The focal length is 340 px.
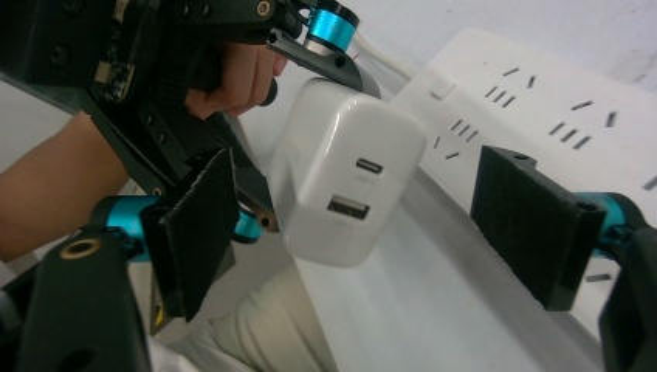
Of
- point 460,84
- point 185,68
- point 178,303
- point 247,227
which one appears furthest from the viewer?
point 460,84

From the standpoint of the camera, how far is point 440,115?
7.85 inches

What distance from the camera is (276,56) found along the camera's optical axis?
0.658 ft

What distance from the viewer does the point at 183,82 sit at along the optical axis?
0.158 metres

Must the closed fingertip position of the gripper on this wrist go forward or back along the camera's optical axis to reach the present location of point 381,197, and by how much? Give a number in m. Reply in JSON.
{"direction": "back", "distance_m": 0.021}

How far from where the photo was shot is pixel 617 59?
179mm

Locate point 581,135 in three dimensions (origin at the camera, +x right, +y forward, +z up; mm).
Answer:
(111, 147, 22)

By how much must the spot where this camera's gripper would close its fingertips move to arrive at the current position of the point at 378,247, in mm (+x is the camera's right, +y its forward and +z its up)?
(25, 109, -34)

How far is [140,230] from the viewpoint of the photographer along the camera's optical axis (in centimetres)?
7.7

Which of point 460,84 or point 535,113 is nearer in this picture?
point 535,113

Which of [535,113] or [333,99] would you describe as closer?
[333,99]

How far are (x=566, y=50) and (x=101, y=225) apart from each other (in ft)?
0.809

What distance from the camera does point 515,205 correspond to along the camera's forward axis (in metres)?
0.089

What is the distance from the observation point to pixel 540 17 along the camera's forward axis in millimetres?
220

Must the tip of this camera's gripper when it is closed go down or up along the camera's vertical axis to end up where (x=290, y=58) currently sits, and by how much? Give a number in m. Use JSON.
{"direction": "up", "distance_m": 0.049}

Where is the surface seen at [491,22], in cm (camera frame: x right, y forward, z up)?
(11.9, 24.3, 11.8)

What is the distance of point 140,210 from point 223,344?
39.4 cm

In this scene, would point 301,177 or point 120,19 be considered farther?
point 120,19

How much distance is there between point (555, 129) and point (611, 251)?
10.3 cm

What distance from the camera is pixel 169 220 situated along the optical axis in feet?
0.234

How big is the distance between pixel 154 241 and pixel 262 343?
36.4 cm

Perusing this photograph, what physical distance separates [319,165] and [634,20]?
0.696ft

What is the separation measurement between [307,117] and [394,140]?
0.029 meters

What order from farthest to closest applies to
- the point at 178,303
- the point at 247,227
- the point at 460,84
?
the point at 460,84
the point at 247,227
the point at 178,303

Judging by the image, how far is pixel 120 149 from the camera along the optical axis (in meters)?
0.144

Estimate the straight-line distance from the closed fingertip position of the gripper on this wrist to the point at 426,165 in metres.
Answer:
0.094

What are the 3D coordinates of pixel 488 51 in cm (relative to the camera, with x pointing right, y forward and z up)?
(9.4, 19.6, 7.8)
